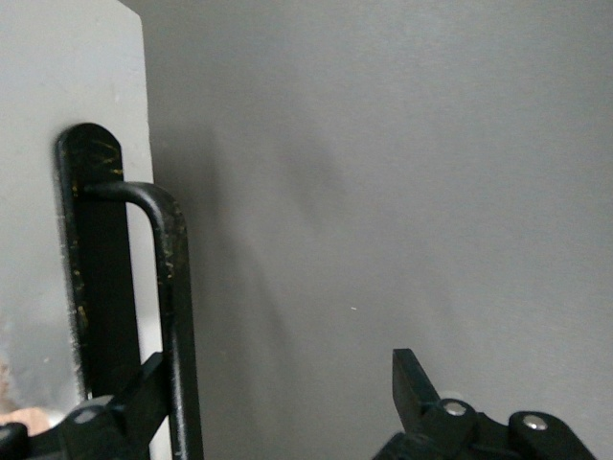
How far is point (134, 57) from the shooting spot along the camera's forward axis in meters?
0.160

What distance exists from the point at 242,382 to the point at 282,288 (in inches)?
3.55

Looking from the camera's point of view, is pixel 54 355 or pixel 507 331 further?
pixel 507 331

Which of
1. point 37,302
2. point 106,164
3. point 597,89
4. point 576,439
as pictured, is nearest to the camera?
point 576,439

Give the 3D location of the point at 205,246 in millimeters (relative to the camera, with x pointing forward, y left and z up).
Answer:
(299, 84, -10)

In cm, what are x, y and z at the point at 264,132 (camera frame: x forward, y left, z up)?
(27.6, 3.3, 7.5)

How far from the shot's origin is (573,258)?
245 millimetres

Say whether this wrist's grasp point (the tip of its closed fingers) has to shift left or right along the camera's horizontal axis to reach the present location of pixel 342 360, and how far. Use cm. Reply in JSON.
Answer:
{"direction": "right", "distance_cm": 3.6}

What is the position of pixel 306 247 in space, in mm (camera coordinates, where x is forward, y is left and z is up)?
(282, 3, -10)

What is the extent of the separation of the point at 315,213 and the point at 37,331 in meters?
0.187

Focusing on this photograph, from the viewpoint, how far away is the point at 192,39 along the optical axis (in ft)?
0.911

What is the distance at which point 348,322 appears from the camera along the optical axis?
0.283 m

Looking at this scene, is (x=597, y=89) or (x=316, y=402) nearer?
(x=597, y=89)

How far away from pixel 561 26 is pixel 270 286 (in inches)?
10.26

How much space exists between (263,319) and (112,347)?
0.160 meters

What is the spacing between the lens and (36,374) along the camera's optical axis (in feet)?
0.408

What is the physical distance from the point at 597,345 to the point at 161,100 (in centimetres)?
36.2

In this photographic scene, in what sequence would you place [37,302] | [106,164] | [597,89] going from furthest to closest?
1. [597,89]
2. [106,164]
3. [37,302]

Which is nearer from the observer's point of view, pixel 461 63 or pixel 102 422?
pixel 102 422

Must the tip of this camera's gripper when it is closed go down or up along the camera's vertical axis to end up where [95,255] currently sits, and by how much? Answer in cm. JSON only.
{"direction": "up", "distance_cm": 5.4}

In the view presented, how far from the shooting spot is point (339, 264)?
279 millimetres

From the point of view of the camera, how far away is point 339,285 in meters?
0.281

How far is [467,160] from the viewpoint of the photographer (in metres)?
0.251

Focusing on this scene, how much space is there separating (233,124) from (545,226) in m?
0.232

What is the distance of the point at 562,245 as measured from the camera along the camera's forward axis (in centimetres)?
24.6

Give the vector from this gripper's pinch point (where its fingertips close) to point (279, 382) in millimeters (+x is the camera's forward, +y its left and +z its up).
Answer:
(138, 14, -59)

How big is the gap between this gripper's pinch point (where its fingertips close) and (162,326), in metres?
0.062
